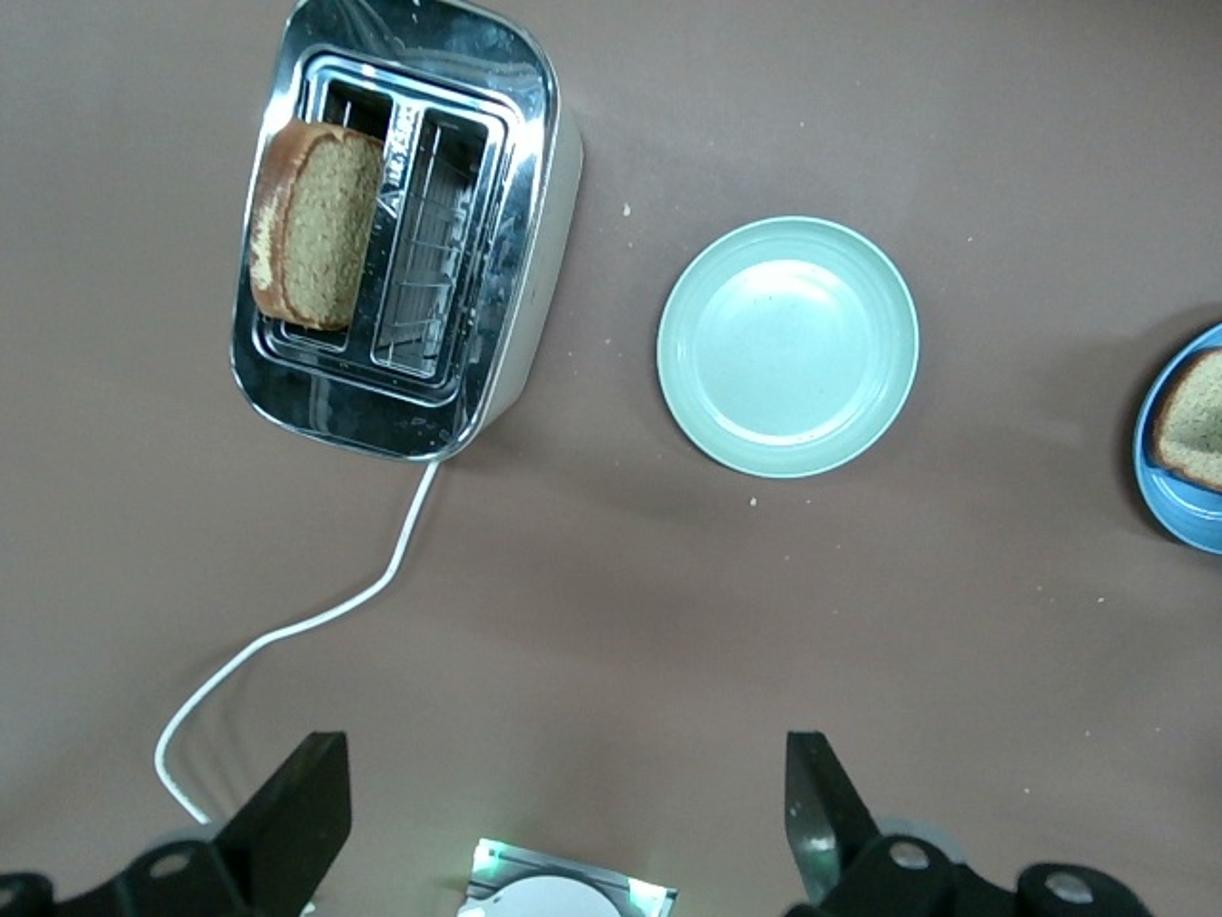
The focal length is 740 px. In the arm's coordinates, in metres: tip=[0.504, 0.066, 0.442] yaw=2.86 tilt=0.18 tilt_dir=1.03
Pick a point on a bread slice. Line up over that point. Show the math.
Bread slice: at (319, 172)
Spot straight below the gripper: (628, 401)
Error right in the image ~ -0.144 m
Error up in the image ~ 0.154 m
Image right, in the arm's axes = (cos(yaw), sin(yaw)) = (cos(2.86), sin(2.86)) = (-0.961, 0.278)
Image up, in the arm's axes = (-sin(yaw), cos(yaw)) = (-0.278, -0.961)
Move = error right * image right + error up * image up = -0.144 * (-0.961, 0.278) + 0.154 * (-0.278, -0.961) = (0.096, -0.188) m
Target = tip + move = (0.504, 0.066) + (0.096, -0.188) = (0.600, -0.122) m
Distance to move = sqrt(0.096**2 + (-0.188)**2) = 0.211 m
Lined up already (within 0.02 m)? 0.211 >= 0.02, so no
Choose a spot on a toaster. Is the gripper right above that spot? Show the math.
Toaster: at (434, 77)
Spot straight below the gripper: (628, 401)
Error right in the image ~ -0.090 m
Error up in the image ~ 0.201 m
Image right, in the arm's axes = (cos(yaw), sin(yaw)) = (cos(2.86), sin(2.86)) = (-0.961, 0.278)
Image up, in the arm's axes = (-sin(yaw), cos(yaw)) = (-0.278, -0.961)
Move = error right * image right + error up * image up = -0.090 * (-0.961, 0.278) + 0.201 * (-0.278, -0.961) = (0.031, -0.218) m
Target = tip + move = (0.504, 0.066) + (0.031, -0.218) = (0.535, -0.152) m
Distance to move = sqrt(0.031**2 + (-0.218)**2) = 0.220 m
Lined up (within 0.02 m)? 0.220 >= 0.02, so no
